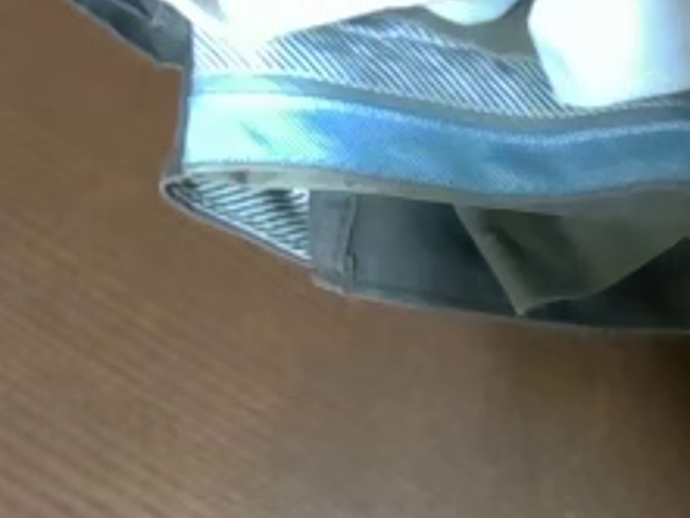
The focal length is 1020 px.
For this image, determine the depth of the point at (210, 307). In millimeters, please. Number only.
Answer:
301
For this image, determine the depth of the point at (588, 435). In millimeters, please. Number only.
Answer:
277
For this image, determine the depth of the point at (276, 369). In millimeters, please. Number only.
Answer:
295
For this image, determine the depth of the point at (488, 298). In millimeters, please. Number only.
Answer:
225
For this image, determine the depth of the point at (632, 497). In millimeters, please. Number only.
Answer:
271
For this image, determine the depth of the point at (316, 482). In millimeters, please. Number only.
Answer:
286
